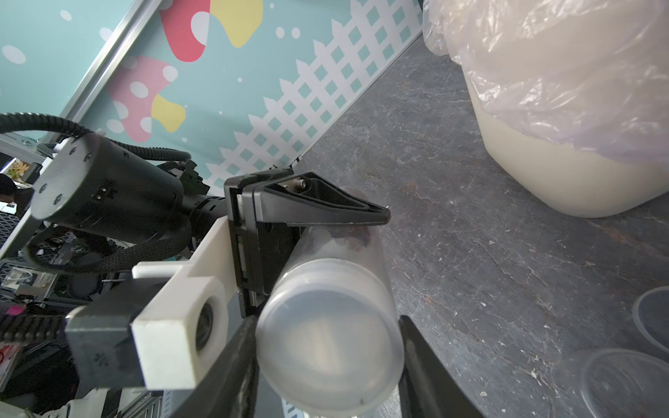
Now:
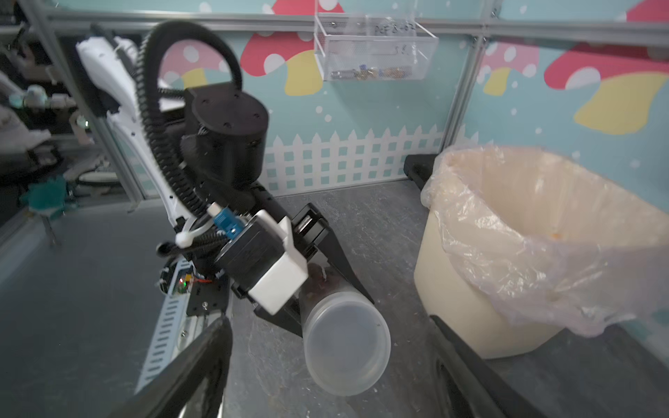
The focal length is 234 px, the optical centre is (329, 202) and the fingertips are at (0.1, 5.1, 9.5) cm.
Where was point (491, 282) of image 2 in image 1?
[595, 126]
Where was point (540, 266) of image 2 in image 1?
out of view
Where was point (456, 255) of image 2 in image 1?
[510, 111]
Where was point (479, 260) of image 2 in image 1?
[555, 98]
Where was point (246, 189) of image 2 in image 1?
[182, 222]
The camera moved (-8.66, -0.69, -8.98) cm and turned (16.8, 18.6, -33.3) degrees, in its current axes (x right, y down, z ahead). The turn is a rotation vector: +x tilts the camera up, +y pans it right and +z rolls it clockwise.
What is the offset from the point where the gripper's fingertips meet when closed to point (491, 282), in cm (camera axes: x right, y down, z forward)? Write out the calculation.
In image 1: (595, 126)
Lens distortion: small
With the camera's turn undone = (595, 126) rotated by (-16.8, -18.6, 33.3) degrees = (453, 308)
Parallax in x = 453 - 491 = -38 px
Pixels from centre = 453 - 329 = 124 px
Depth = (focal length * move right - pixels from centre * move ahead) / parallax = (234 * (-8.66) - 124 * (-8.98)) / (-38) = (-2026.44 - (-1113.52)) / (-38) = -912.92 / (-38) = 24.0 cm
Right of the camera ~ 16.7 cm
Down from the camera ~ 7.6 cm
From the fingertips = (right, down, depth) - fingertips = (16.7, 7.6, 24.0) - (0.1, 5.1, 9.5) = (16.6, 2.5, 14.5) cm
Between the fingers? no
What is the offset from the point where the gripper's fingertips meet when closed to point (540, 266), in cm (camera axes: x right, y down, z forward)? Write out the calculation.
In image 1: out of view, so can't triangulate
Depth ~ 21.2 cm
Right of the camera ~ 19.2 cm
Down from the camera ~ 5.4 cm
From the fingertips = (right, down, depth) - fingertips = (19.2, 5.4, 21.2) - (0.1, 5.1, 9.5) = (19.1, 0.3, 11.7) cm
Between the fingers? no
